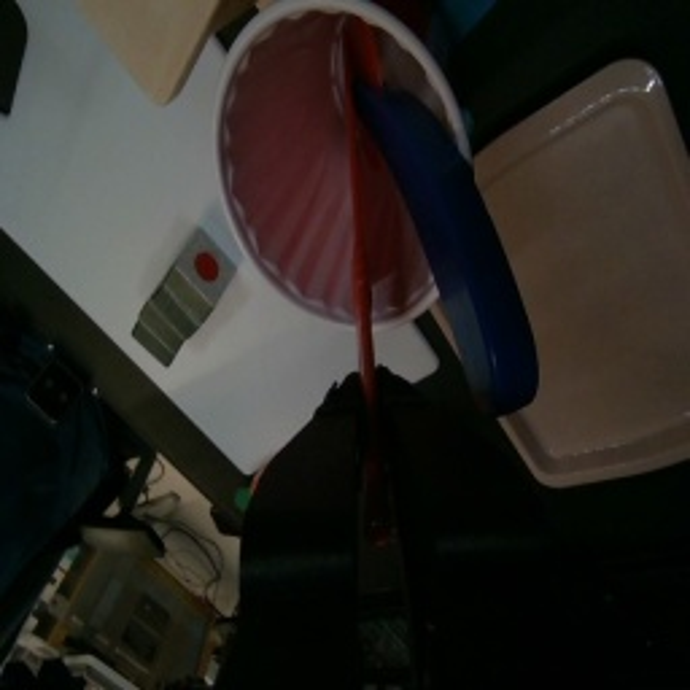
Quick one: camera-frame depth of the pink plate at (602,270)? Roughly 26.1 centimeters
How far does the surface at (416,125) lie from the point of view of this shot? Roughly 15.1 centimeters
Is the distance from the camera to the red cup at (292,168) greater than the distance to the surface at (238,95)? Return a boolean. True
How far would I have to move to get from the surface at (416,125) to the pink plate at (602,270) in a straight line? Roughly 17.5 centimeters
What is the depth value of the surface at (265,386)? Roughly 41.6 centimeters
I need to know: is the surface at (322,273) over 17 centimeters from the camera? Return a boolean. True
